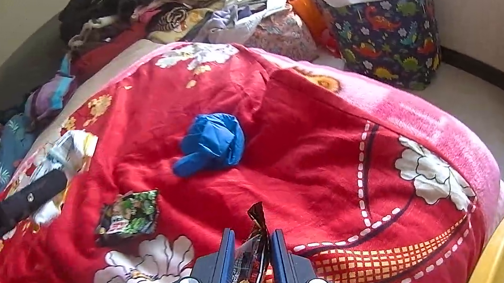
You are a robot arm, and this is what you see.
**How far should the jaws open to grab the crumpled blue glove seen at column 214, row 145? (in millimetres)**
62 mm.

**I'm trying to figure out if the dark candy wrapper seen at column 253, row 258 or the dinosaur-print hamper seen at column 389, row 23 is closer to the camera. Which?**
The dark candy wrapper.

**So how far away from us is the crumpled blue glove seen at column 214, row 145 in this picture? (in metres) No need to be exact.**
0.21 m.

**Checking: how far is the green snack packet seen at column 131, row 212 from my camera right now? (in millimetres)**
208 mm.

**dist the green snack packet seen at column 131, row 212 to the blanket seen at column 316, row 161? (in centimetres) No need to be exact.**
17 cm.

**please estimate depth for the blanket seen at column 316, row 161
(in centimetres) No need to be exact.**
20 cm.

